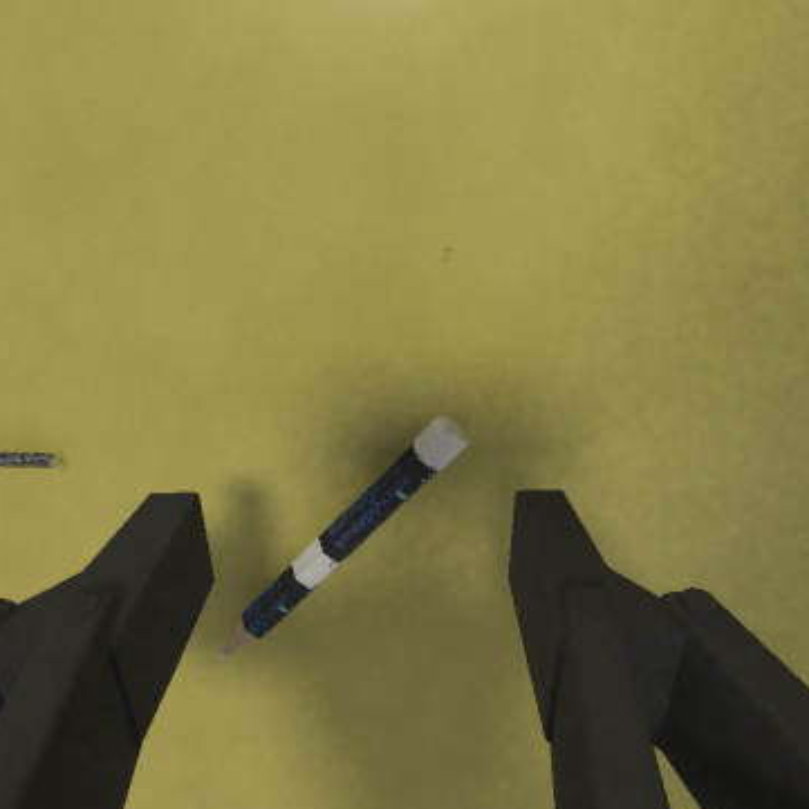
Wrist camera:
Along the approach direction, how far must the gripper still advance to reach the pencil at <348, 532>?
about 3.1 cm
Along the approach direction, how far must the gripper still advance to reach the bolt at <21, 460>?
about 3.7 cm
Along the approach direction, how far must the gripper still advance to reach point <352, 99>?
about 4.2 cm
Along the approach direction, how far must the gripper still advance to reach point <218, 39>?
about 4.3 cm
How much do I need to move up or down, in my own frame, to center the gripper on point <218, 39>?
9.0 cm up
